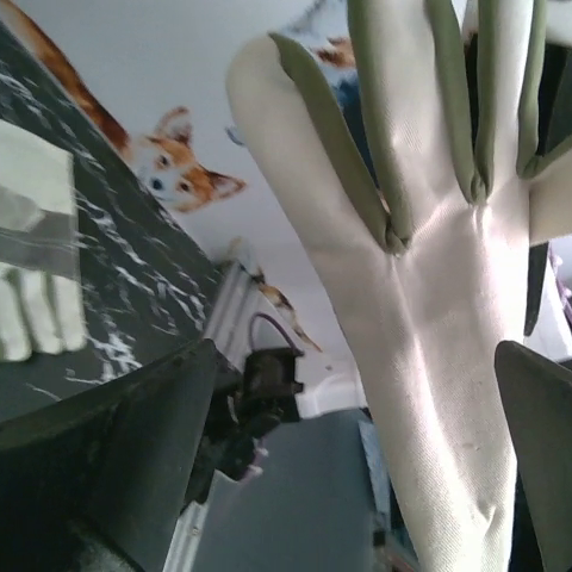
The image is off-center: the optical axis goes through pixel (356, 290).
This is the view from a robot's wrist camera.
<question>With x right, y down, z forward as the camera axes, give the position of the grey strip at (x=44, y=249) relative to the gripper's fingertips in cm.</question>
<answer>[-31.1, -5.9, 31.2]</answer>
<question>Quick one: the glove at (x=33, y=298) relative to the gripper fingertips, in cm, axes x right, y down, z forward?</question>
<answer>[-29.8, -1.1, 27.8]</answer>
